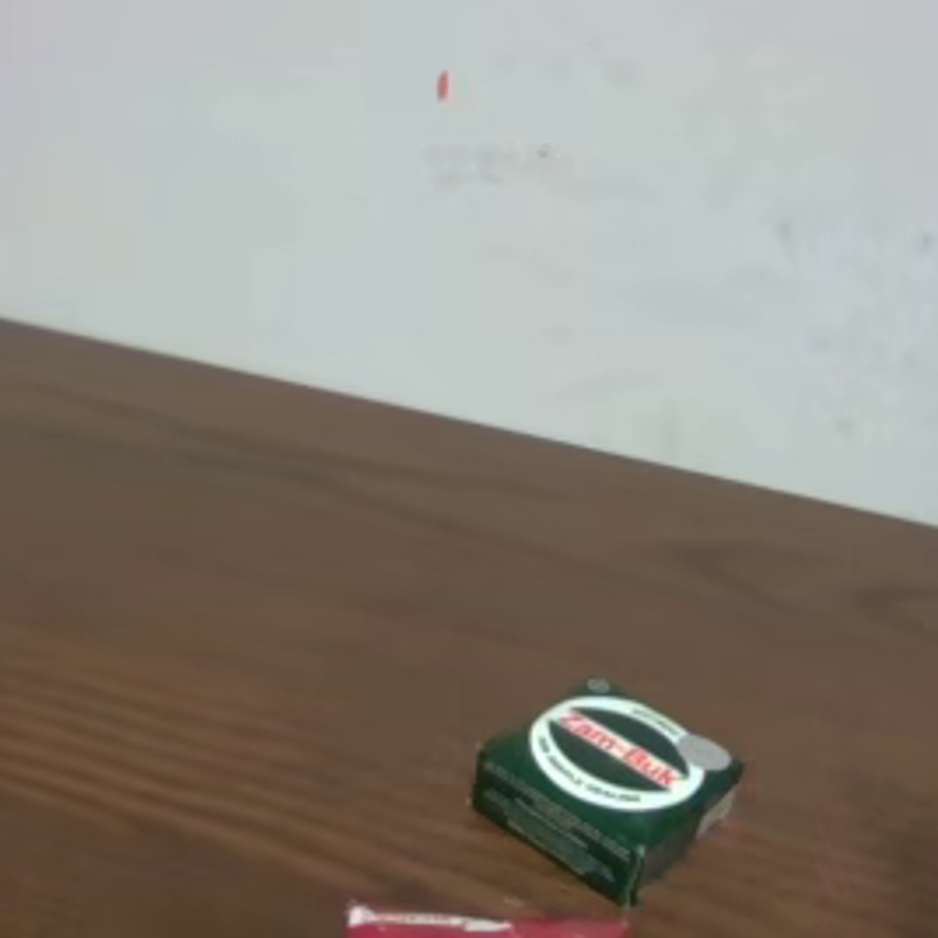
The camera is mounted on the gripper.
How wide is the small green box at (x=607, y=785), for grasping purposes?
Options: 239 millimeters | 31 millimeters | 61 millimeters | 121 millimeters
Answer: 61 millimeters
